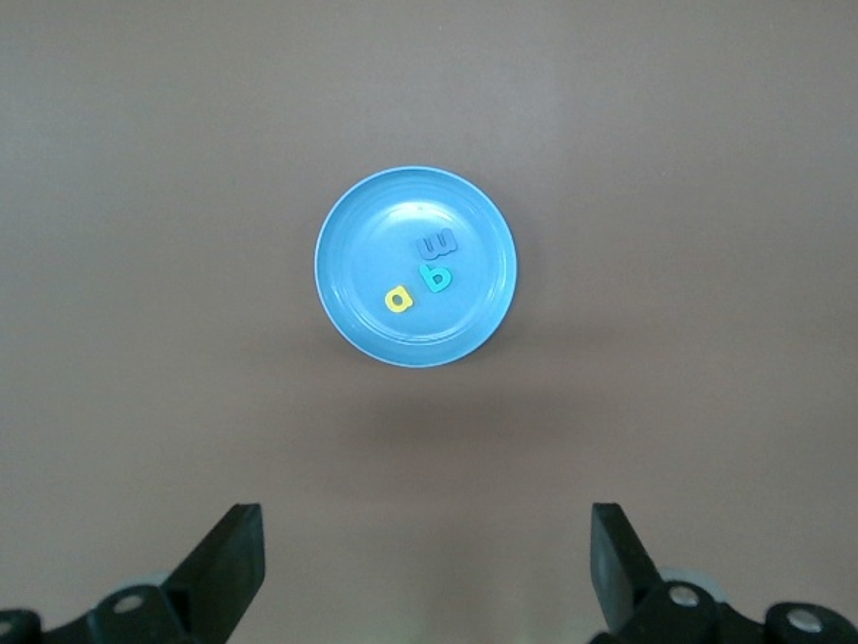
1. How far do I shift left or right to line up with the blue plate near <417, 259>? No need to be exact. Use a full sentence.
Lining my fingers up with the blue plate takes a sideways move of 4 cm to the left.
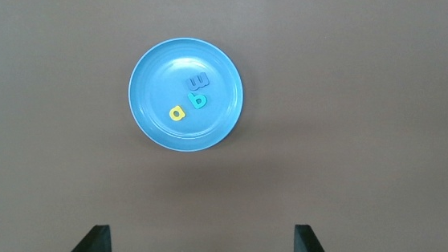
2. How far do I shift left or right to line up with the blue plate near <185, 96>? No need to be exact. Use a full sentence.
Lining my fingers up with the blue plate near <185, 96> takes a sideways move of 6 cm to the left.
